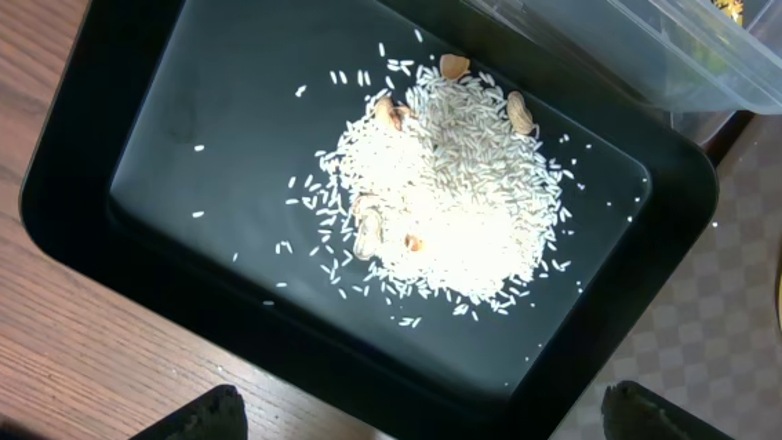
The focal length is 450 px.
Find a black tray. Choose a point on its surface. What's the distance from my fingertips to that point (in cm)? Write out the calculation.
Where the fingertips would meet: pixel (416, 407), depth ~ 9.5 cm
Black tray: pixel (465, 385), depth ~ 25.6 cm
Forward = object depth - fingertip depth = 25.6 - 9.5 = 16.1 cm
Right of the fingertips ~ 2.6 cm
Down from the fingertips ~ 4.4 cm
Total distance = sqrt(forward**2 + right**2 + down**2) = sqrt(16.1**2 + 2.6**2 + 4.4**2) = 16.9 cm
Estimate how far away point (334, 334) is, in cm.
25.0
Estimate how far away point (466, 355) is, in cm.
25.1
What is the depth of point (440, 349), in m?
0.251
